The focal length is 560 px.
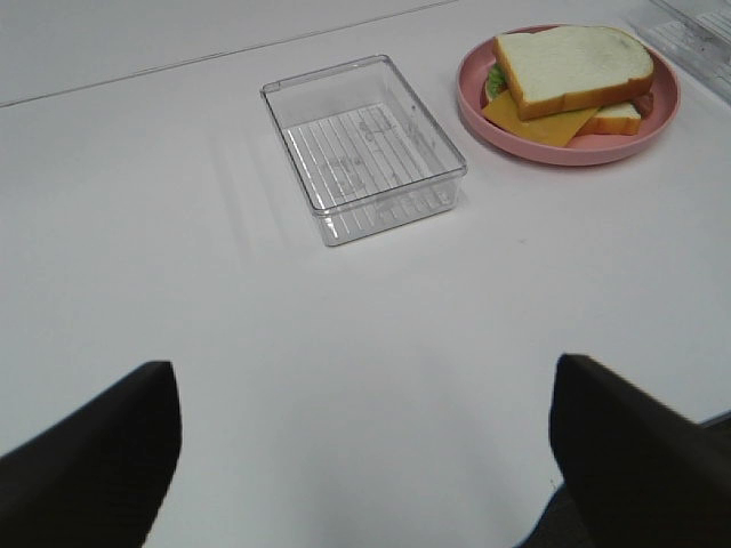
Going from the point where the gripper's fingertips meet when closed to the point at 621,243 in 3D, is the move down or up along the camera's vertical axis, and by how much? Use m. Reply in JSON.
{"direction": "up", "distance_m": 0.036}

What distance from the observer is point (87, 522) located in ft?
0.27

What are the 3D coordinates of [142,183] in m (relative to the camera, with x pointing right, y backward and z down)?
(-0.210, -0.539, -0.063)

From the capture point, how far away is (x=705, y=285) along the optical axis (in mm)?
425

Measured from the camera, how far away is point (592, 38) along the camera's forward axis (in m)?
0.56

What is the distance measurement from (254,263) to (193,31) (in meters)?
0.40

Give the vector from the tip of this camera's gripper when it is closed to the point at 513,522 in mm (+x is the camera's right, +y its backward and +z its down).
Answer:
(86, -206, 126)

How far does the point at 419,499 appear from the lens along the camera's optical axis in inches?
13.31

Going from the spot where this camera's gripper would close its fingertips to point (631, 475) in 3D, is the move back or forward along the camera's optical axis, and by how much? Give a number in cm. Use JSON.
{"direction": "back", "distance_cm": 3.0}

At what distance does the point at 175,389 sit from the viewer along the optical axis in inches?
4.68

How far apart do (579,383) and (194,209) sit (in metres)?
0.45

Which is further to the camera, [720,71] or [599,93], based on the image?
[720,71]

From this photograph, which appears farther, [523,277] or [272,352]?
[523,277]

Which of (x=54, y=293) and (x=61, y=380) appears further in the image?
(x=54, y=293)

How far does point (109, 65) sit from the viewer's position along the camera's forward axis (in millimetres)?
680

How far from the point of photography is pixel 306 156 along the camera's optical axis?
552 mm

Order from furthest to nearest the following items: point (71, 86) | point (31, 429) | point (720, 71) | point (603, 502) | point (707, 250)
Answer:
point (71, 86) > point (720, 71) > point (707, 250) > point (31, 429) > point (603, 502)

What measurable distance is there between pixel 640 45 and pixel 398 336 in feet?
1.23

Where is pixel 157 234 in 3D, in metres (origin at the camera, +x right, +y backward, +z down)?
(-0.180, -0.494, -0.013)

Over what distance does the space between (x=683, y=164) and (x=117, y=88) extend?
59.4cm

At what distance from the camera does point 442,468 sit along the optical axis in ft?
1.14

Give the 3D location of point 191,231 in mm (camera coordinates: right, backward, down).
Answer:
(-151, -494, -16)

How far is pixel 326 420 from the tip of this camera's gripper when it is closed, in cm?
26.6

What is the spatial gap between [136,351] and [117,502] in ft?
1.15

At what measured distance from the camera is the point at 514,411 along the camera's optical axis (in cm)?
37.0

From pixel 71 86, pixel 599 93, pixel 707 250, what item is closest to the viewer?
pixel 707 250

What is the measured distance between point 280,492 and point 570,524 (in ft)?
0.56
